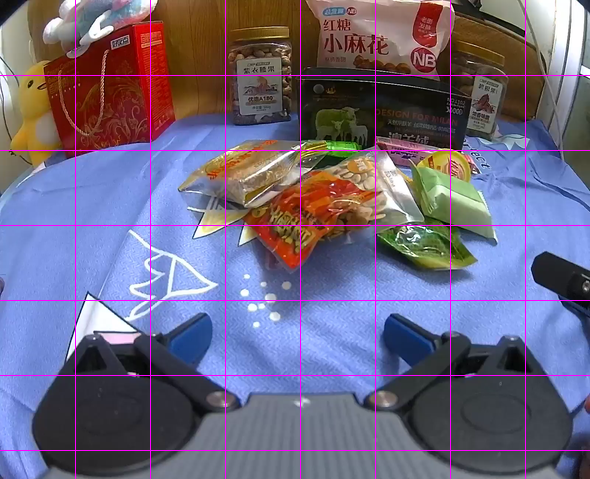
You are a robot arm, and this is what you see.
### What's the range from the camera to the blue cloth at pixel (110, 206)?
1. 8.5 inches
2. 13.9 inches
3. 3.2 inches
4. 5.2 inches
1.

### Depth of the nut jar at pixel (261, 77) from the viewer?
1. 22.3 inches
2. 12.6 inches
2.

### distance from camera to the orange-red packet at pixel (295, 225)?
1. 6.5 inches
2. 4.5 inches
1.

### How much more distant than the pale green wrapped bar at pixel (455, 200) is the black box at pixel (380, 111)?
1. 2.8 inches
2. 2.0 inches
1.

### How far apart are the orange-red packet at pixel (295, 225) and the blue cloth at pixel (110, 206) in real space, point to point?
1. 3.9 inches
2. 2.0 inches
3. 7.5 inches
3.

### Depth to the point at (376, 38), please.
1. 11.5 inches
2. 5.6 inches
1.

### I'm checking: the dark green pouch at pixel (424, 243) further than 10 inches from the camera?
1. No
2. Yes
1.

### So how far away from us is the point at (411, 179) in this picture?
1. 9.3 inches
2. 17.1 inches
1.

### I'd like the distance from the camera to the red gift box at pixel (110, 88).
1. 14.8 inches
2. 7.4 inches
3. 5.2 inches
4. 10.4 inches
4.

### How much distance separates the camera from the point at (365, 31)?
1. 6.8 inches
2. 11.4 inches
2.

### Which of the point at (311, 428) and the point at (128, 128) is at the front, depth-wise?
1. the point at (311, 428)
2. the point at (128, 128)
1.

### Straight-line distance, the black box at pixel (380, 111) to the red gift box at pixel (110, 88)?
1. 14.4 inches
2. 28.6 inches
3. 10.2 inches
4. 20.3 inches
1.

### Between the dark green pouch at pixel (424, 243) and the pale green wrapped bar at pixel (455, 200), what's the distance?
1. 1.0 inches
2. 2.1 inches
2.

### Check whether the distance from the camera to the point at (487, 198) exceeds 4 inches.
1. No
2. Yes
2.

